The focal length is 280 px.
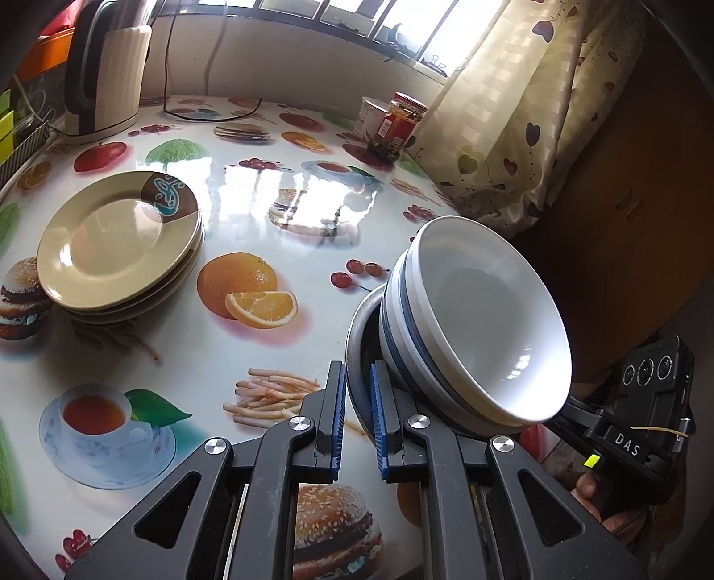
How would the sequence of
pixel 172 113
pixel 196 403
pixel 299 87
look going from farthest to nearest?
pixel 299 87 > pixel 172 113 > pixel 196 403

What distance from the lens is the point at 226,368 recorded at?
0.519 feet

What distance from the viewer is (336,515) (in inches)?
5.08

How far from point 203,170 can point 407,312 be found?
0.958ft

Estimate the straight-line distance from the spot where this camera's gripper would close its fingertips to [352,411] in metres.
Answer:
0.06

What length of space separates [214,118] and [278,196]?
0.834 feet

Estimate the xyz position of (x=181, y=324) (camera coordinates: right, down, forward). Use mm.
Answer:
(-118, 16, 159)

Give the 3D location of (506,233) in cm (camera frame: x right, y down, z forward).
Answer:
(39.3, -17.3, 62.1)

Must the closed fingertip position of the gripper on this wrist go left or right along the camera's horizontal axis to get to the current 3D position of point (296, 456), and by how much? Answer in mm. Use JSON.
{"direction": "left", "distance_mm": 17}

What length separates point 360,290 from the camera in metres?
0.25

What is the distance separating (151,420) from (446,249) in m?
0.19

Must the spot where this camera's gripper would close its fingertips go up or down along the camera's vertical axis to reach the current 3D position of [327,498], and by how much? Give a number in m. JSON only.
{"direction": "down", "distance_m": 0.086}

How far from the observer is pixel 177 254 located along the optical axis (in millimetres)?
150

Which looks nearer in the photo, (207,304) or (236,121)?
(207,304)

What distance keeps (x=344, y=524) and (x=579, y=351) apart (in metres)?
1.04

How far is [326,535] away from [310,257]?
0.22 meters

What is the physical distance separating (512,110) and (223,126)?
0.61 meters

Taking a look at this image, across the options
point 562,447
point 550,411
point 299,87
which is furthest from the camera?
point 299,87

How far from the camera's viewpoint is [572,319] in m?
0.77

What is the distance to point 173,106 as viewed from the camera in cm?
32.9

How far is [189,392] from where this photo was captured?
13.8cm

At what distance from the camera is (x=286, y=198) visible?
282 mm

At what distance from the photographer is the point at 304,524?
0.12 meters

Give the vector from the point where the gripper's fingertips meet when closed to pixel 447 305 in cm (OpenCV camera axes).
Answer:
(5.2, -3.2, 1.9)

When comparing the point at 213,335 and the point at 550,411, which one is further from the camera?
the point at 213,335

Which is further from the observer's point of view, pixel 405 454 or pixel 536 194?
pixel 536 194

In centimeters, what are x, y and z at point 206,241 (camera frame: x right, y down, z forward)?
(-12.6, -5.0, 20.5)
